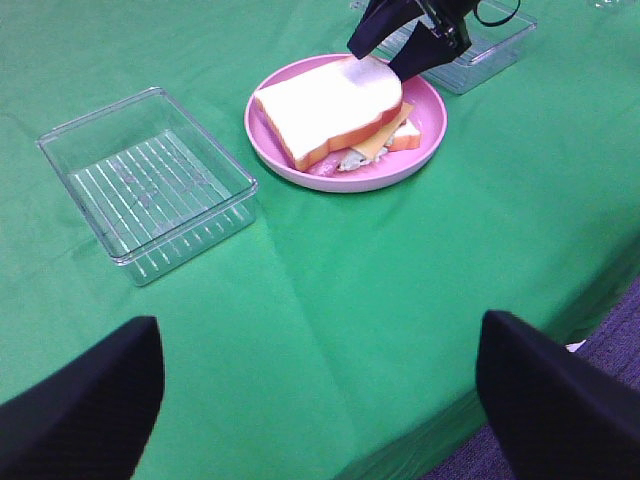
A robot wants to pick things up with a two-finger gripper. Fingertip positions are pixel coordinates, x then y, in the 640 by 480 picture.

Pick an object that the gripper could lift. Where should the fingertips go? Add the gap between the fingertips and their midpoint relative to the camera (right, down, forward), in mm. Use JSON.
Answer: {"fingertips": [[184, 158], [228, 146]], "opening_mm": 45, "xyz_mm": [-114, -67, 503]}

